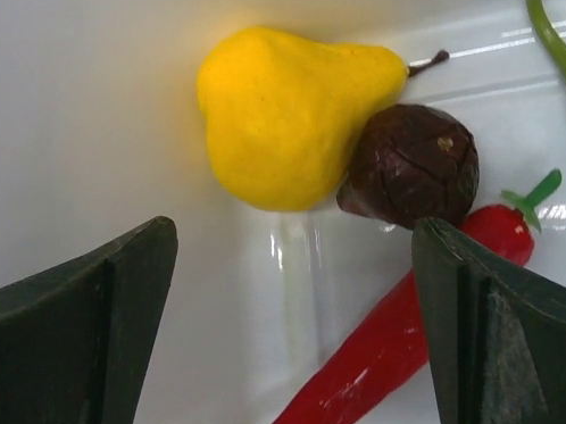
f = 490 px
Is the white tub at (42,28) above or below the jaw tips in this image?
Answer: above
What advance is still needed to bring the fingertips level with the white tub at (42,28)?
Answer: approx. 0.042 m
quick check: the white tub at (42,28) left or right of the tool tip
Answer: left
